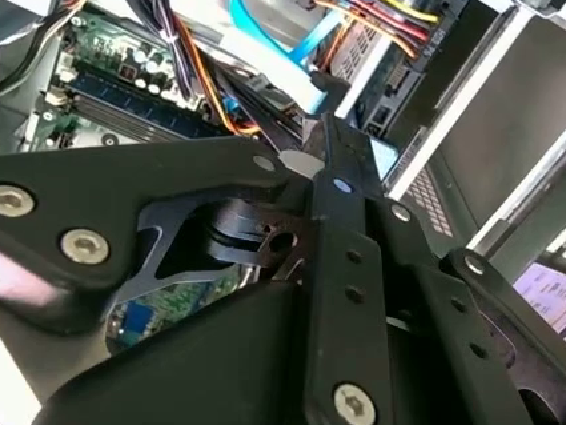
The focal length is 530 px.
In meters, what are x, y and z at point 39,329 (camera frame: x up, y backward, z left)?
(-0.015, -0.070, 0.032)

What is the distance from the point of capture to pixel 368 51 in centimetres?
21.3

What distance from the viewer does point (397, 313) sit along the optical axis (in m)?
0.10

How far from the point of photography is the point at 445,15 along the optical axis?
0.599ft

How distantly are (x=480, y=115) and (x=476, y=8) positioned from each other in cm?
13.3

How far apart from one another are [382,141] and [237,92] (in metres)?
0.11

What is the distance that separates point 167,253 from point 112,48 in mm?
273

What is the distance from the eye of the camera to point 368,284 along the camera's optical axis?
0.09m

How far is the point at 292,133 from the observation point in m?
0.30

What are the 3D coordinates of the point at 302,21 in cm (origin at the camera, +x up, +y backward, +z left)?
(12.5, -33.9, -1.3)

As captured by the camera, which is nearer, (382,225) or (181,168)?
(181,168)

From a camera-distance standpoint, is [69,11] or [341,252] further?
[69,11]

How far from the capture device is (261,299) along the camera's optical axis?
0.279 feet

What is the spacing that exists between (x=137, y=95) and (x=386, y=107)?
0.19 meters

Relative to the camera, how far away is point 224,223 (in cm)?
10.9

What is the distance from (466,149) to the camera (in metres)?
0.31

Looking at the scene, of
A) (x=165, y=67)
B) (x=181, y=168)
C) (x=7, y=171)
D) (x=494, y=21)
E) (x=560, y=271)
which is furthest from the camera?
(x=560, y=271)

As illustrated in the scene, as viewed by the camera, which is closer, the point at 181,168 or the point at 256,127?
the point at 181,168

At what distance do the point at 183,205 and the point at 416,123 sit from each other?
0.477 feet

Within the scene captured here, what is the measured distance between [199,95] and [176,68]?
0.137 feet

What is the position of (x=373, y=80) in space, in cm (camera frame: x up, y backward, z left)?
(5.6, -21.9, -3.8)

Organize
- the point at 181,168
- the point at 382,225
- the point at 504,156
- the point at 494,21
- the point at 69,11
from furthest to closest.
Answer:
1. the point at 69,11
2. the point at 504,156
3. the point at 494,21
4. the point at 382,225
5. the point at 181,168

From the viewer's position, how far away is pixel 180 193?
0.304 feet
